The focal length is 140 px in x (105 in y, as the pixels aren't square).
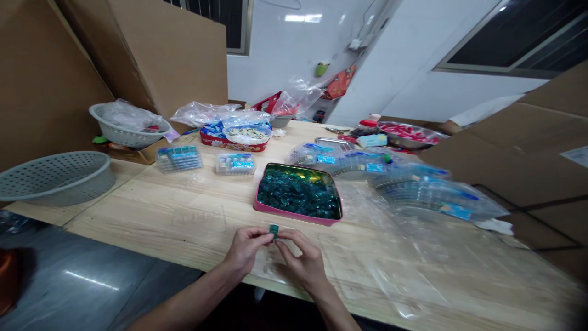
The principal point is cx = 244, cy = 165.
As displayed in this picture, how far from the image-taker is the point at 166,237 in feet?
1.190

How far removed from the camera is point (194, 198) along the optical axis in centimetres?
46.4

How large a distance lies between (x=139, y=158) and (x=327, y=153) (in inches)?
29.40

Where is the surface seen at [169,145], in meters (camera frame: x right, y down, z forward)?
(-0.354, -0.123, 0.674)

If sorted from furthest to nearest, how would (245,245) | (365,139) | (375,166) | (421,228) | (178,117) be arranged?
(365,139) > (178,117) > (375,166) > (421,228) > (245,245)

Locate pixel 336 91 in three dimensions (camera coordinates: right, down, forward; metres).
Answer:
(0.919, -0.974, 1.434)

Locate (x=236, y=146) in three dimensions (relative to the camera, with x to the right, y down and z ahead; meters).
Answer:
(-0.042, -0.120, 0.698)

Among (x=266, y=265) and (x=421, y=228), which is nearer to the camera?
(x=266, y=265)

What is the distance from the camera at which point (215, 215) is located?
415 millimetres

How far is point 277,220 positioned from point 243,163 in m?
0.276

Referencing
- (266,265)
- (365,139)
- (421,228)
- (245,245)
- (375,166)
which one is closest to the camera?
(245,245)

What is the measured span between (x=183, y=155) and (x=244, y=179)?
254 millimetres

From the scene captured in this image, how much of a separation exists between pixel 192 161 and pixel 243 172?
204 millimetres

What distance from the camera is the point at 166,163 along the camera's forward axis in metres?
0.509

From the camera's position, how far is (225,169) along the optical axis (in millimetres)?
544

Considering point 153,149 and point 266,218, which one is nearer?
point 266,218

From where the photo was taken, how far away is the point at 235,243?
11.09 inches

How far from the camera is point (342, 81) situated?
1.395 metres

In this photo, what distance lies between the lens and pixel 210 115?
2.974ft

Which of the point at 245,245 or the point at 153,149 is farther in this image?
the point at 153,149

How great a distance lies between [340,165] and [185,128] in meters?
0.823

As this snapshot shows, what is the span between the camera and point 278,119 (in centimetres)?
90.1

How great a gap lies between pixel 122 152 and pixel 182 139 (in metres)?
0.283
